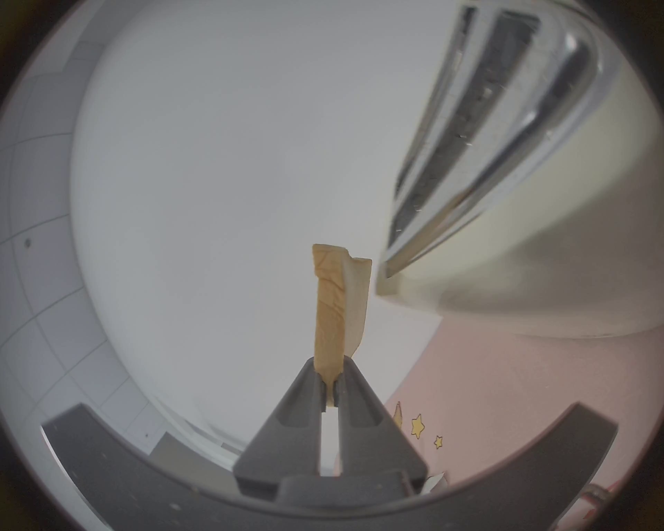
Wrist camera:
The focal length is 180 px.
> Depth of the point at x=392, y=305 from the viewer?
27.2 cm
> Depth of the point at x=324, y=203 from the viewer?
22.9 cm
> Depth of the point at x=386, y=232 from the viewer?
23.5 cm
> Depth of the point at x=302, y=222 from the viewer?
24.1 cm
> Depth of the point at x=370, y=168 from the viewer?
20.8 cm
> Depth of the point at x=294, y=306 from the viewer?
29.0 cm
